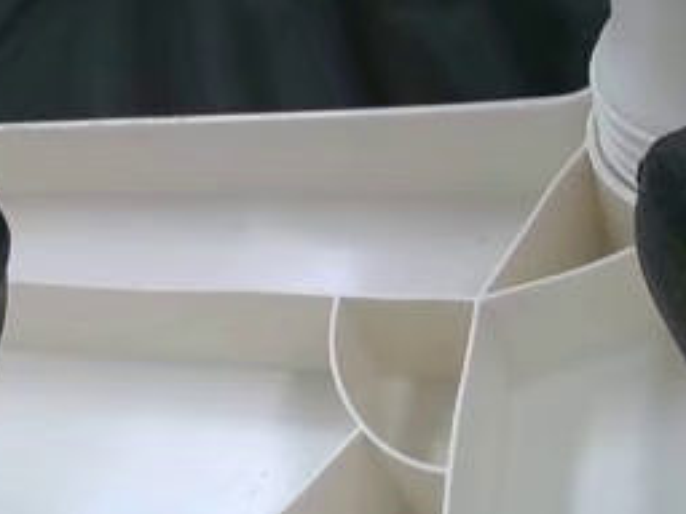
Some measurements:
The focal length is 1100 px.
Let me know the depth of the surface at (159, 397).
254 millimeters.

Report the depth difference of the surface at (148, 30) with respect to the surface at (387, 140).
127 millimeters.

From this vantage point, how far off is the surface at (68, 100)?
363 millimeters.

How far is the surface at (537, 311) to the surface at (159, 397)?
93 millimeters.

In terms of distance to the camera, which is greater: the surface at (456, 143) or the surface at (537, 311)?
The surface at (456, 143).

